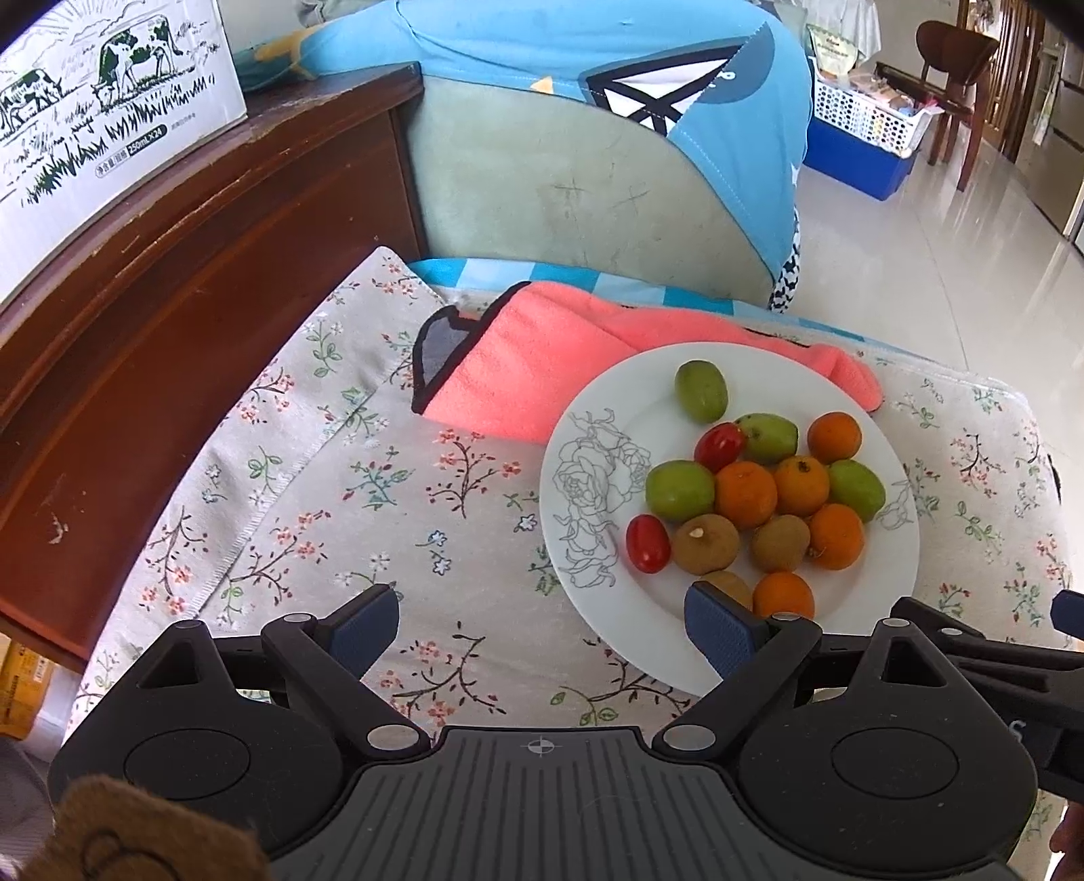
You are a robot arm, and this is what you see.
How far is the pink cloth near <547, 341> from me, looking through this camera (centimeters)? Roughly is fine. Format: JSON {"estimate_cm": 29}
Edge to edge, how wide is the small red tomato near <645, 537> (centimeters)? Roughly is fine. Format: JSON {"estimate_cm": 2}
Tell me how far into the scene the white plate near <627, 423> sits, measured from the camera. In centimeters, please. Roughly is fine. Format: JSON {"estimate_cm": 27}
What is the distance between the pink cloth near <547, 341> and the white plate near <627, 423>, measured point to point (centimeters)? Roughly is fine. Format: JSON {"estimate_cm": 7}
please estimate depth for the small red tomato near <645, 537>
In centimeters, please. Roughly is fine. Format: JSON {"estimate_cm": 22}
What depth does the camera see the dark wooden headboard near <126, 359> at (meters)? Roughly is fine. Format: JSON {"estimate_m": 0.20}
